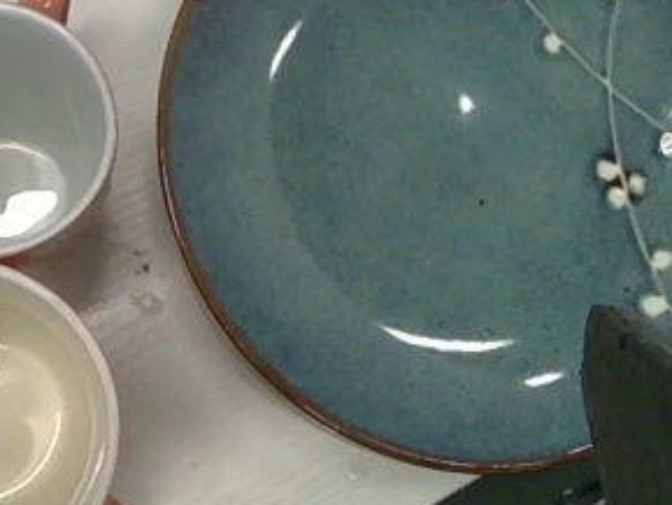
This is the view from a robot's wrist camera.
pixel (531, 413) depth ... 33 cm.
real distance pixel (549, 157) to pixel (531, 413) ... 9 cm.
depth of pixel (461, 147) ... 35 cm.
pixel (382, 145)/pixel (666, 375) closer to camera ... Pixel (666, 375).
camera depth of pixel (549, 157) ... 35 cm.
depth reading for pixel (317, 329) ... 32 cm.
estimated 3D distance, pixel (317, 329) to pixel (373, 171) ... 6 cm.
